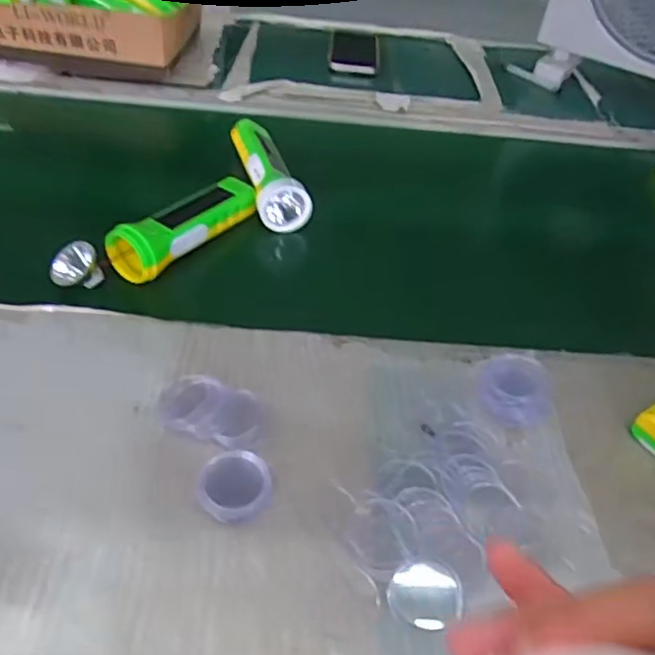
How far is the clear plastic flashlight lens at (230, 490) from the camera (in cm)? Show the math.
Edge pixels: (197, 486), (272, 486)
Physical size ≈ 4.9 cm
Size in the image = 272 − 197 = 75 px
Focal length ≈ 620 px
Distance = focal length × physical size ÷ size in the image = 620 × 4.9 ÷ 75 = 40.5 cm
